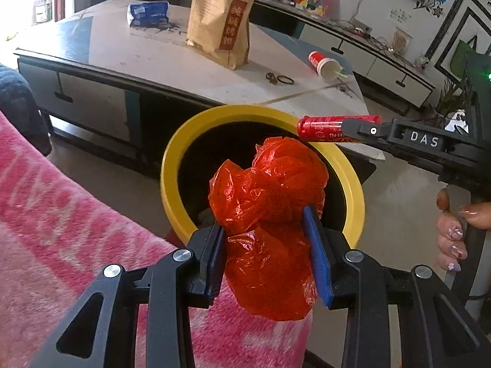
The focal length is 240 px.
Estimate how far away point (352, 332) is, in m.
0.046
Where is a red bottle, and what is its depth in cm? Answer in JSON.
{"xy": [318, 132], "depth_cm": 25.2}
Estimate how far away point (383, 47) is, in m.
1.756
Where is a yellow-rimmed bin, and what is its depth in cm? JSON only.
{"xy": [177, 146], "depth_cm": 28.0}
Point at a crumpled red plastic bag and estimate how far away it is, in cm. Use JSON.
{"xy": [267, 196], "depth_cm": 10.0}
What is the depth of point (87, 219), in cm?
13.4
